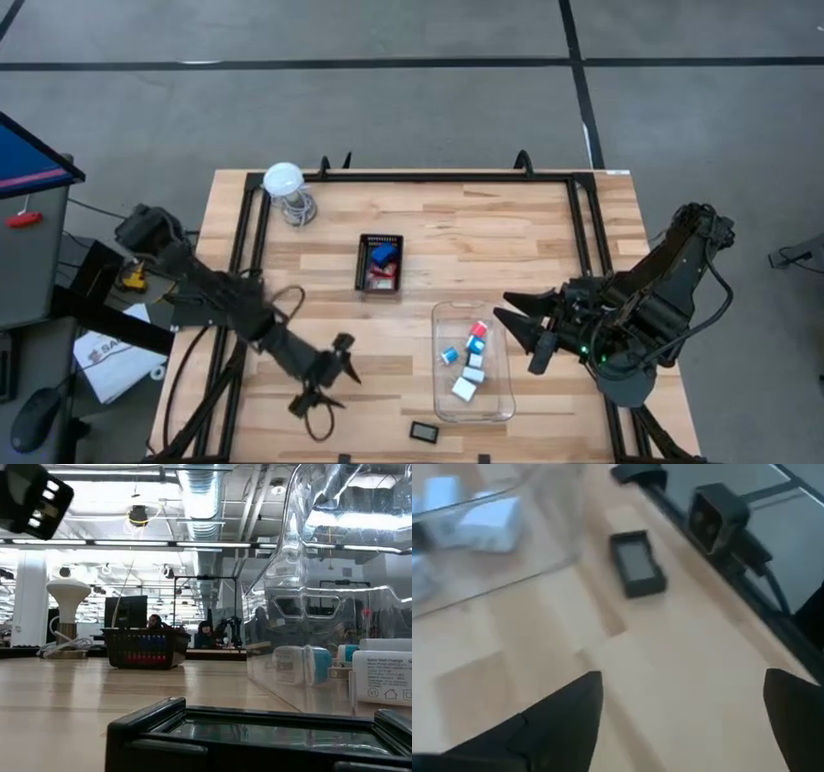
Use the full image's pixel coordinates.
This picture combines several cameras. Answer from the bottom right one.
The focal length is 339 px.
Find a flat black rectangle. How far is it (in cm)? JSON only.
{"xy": [637, 563], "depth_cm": 30.3}
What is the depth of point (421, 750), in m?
0.21
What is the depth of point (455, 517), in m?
0.24
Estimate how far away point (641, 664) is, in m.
0.26
